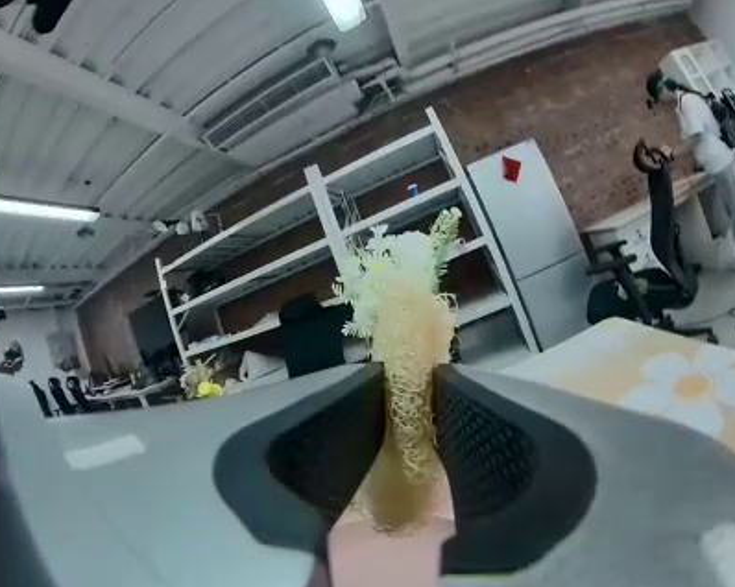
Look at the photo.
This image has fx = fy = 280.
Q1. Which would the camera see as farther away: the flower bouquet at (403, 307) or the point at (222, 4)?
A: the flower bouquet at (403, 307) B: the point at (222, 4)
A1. B: the point at (222, 4)

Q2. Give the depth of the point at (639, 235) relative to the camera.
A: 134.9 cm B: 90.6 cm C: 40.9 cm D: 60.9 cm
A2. A: 134.9 cm

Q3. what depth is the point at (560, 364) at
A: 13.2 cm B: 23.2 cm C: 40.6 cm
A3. C: 40.6 cm

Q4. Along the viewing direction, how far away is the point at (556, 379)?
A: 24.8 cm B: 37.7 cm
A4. B: 37.7 cm

